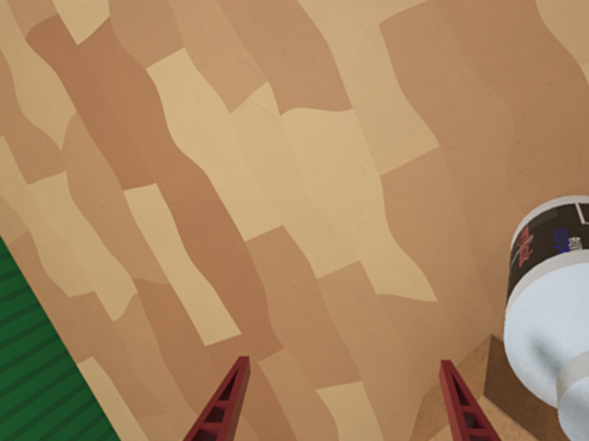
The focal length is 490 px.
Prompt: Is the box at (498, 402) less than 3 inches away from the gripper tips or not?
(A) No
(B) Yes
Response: A

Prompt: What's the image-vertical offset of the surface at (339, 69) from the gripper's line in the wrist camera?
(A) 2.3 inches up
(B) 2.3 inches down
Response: A

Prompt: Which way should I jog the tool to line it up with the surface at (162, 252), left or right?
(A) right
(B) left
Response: B

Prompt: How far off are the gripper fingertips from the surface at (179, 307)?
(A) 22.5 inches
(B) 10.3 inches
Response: B

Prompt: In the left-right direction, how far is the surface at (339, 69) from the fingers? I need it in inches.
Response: 0.2 inches to the left

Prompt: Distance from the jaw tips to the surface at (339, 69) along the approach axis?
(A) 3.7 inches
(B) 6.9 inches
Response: B

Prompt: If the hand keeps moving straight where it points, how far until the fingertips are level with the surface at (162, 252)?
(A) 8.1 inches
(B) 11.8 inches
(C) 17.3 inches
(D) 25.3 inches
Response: A

